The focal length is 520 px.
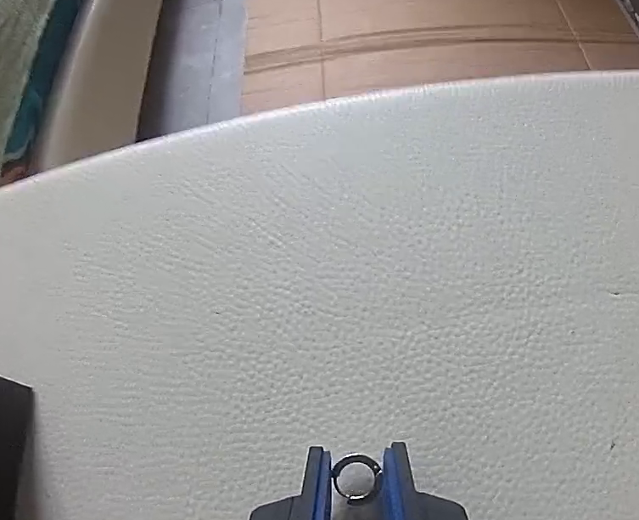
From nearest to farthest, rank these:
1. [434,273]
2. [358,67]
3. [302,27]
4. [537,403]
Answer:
[537,403]
[434,273]
[358,67]
[302,27]

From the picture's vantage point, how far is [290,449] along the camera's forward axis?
133 millimetres

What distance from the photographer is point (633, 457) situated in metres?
0.114

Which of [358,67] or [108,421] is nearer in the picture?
[108,421]

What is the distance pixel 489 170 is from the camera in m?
0.157

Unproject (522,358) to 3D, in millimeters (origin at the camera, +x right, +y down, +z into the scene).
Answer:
(55, 26, 131)

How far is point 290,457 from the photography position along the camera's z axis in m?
0.133

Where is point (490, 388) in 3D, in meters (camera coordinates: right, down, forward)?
(0.045, 0.033, 0.130)

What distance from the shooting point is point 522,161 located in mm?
156

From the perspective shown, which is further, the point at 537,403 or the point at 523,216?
the point at 523,216

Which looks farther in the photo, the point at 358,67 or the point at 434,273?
the point at 358,67

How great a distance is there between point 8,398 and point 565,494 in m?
0.166

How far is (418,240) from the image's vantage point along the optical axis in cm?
15.1

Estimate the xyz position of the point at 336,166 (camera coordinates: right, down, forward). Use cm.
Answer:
(0.5, -3.0, 16.7)

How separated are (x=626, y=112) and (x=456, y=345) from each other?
10.7cm

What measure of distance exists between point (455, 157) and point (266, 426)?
0.100m

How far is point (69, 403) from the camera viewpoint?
150mm

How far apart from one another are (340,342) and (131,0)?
2.434ft

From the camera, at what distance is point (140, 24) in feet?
2.348

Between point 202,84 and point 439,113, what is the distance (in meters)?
0.751

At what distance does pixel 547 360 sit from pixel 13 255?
0.191 meters

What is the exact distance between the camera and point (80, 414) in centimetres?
14.8

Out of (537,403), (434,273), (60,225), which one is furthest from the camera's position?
(60,225)
